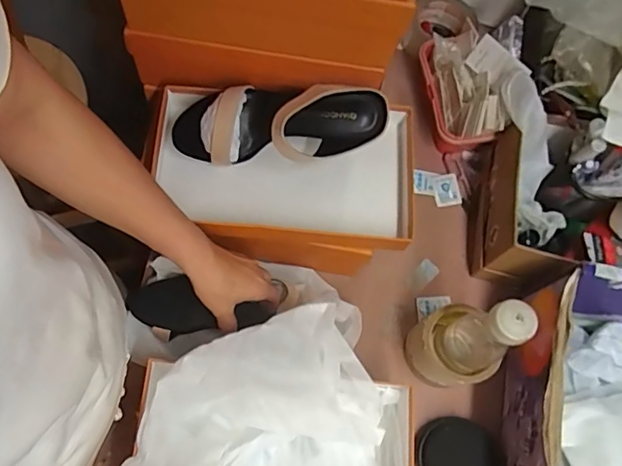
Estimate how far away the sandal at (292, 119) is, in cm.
57.0
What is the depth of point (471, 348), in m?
0.518
